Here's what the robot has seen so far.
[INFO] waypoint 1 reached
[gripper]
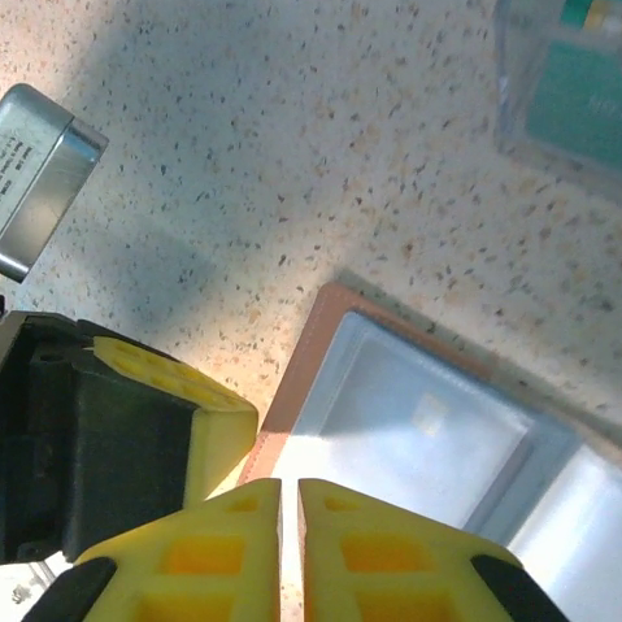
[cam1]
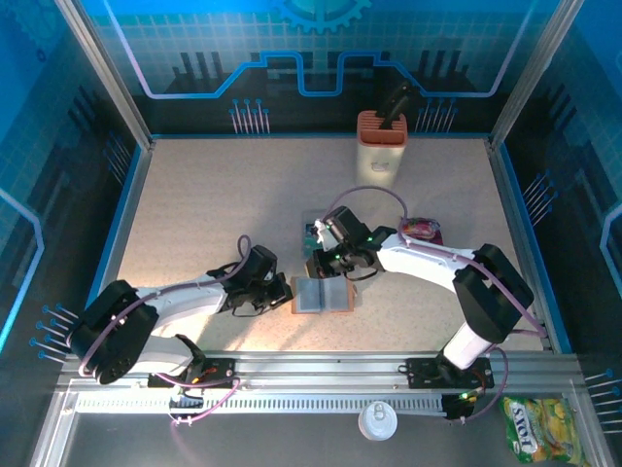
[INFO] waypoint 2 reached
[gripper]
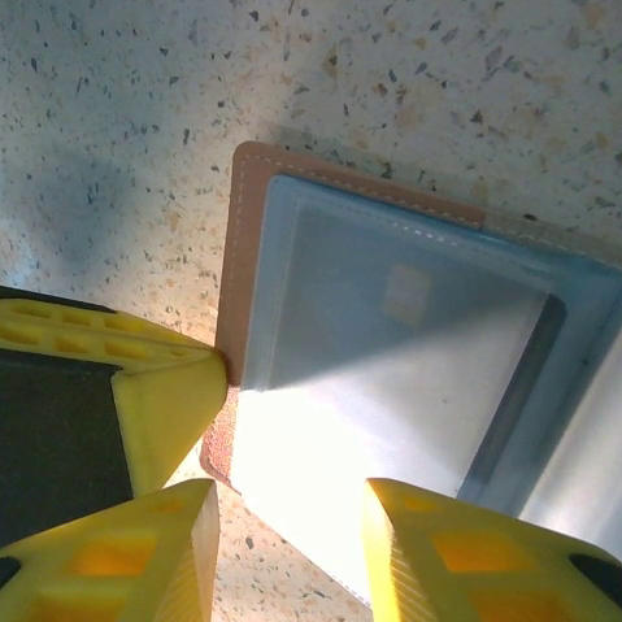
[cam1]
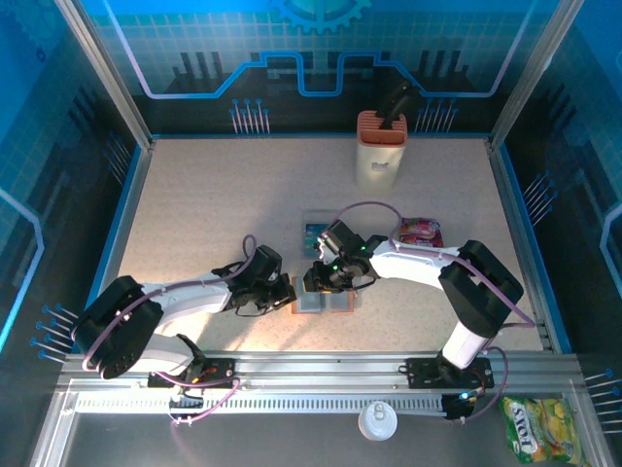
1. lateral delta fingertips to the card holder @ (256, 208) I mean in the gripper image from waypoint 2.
left 0.3 in
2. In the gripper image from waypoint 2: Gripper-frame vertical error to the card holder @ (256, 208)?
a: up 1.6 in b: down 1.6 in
a
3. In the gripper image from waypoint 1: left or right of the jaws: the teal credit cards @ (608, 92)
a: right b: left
a
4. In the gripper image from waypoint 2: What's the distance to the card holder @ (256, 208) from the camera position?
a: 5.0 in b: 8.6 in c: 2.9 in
a
